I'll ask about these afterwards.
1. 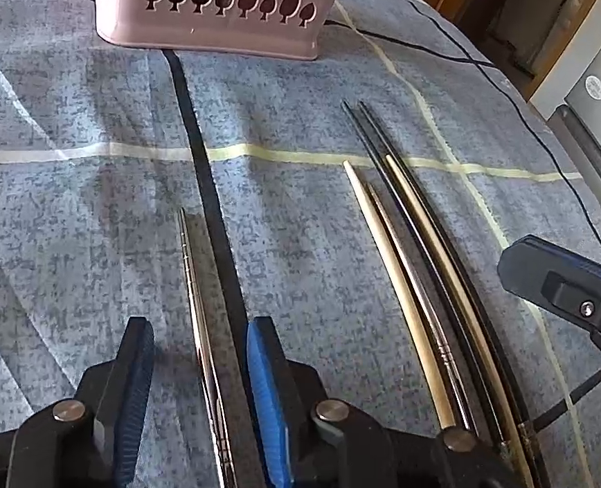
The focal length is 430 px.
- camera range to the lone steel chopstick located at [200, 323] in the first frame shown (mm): 136
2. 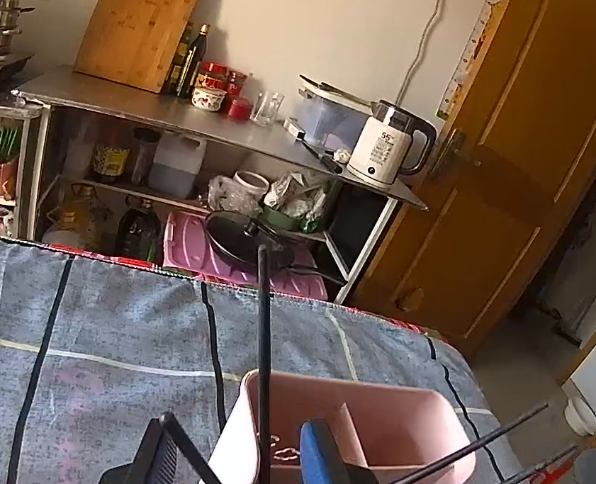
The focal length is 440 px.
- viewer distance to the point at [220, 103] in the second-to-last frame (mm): 199
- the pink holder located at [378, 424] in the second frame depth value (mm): 262
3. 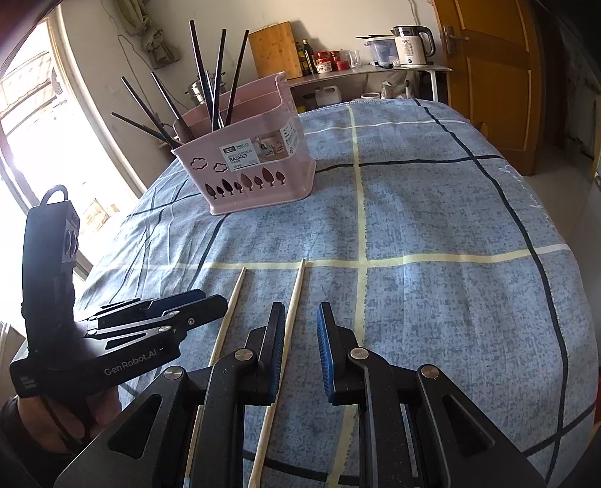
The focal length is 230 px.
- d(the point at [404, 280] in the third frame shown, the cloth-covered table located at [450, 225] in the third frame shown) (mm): 72
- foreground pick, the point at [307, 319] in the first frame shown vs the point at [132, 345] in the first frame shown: point at [132, 345] in the first frame shown
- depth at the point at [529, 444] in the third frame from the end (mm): 162
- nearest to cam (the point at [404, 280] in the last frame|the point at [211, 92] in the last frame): point at [404, 280] in the last frame
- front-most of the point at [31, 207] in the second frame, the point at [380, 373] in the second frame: point at [380, 373] in the second frame
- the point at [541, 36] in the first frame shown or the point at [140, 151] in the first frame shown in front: point at [140, 151] in the first frame shown
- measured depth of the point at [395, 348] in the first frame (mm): 164
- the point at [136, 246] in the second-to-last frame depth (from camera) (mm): 1504
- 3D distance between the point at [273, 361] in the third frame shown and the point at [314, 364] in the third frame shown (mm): 71
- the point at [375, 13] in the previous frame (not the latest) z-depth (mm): 1442
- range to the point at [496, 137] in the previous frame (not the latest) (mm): 1378
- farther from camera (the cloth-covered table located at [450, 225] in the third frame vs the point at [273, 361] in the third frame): cloth-covered table located at [450, 225] in the third frame
